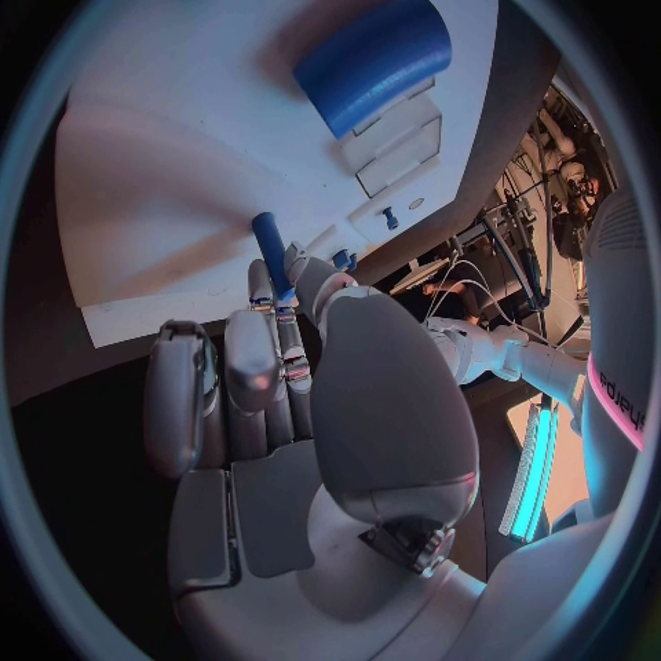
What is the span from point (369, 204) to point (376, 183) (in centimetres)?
5.7

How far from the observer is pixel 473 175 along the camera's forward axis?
0.20m

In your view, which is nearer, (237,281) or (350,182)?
(350,182)

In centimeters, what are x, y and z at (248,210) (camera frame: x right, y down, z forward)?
(-5.5, -6.9, 11.5)

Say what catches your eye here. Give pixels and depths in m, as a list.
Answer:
- smooth blue peg (269, 254): 0.118 m

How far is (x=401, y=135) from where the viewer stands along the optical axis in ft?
0.30

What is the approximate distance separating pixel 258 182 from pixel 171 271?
89 mm

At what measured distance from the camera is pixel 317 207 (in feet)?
0.50

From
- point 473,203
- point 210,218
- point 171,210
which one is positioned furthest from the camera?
point 473,203

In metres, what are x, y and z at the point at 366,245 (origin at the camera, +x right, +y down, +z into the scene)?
(0.069, -0.112, 0.291)

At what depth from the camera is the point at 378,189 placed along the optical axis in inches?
5.15

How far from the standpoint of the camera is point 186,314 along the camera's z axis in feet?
0.58

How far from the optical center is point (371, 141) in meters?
0.09

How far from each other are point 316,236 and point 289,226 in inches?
1.73

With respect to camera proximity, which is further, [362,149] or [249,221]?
[249,221]

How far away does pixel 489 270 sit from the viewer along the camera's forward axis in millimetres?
1057

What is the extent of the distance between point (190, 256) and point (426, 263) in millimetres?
1820

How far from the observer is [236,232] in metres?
0.13
